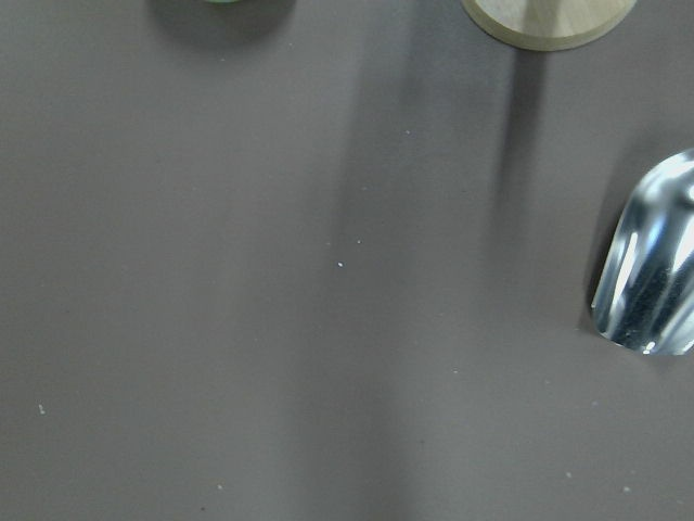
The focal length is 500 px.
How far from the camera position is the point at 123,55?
436 millimetres

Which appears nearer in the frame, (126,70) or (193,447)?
(193,447)

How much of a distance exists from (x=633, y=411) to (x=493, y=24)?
310 millimetres

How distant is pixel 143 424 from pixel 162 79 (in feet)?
0.95

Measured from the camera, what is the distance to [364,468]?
1.248 ft

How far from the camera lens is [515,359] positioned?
0.38m

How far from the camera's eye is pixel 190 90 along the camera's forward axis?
1.396 ft

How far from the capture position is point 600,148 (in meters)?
0.38

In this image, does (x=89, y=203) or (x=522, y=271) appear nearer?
(x=522, y=271)

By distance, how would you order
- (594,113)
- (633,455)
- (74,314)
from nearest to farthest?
(633,455), (594,113), (74,314)

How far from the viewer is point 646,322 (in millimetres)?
349

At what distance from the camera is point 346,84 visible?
41.0cm

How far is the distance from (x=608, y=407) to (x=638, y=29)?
11.34 inches

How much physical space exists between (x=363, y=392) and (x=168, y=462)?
6.55 inches

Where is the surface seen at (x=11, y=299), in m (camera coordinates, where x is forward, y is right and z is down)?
(0.428, -0.288, 0.034)

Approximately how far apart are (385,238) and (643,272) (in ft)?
0.60

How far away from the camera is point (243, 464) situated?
39.1 centimetres

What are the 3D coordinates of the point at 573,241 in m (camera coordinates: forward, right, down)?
(0.378, 0.169, -0.013)

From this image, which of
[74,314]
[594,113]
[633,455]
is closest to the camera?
[633,455]

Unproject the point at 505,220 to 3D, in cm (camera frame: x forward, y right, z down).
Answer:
(38.5, 12.1, -2.9)

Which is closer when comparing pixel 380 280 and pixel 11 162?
pixel 380 280

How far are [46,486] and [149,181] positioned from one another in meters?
0.26

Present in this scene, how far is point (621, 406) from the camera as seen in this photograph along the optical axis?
36.4 cm
